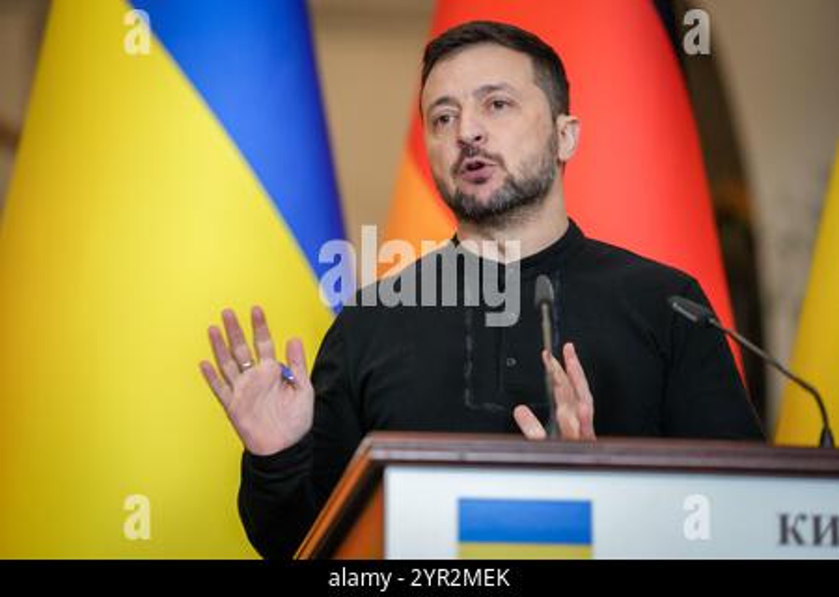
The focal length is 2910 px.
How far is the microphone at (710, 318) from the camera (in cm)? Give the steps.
Edge pixels: (675, 296), (835, 446)
Actual size across the view: about 28.1 cm
Size in pixels = sqrt((835 - 675)^2 + (446 - 296)^2) = 219 px
Depth = focal length * actual size / size in pixels = 2910 * 28.1 / 219 = 373.4 cm
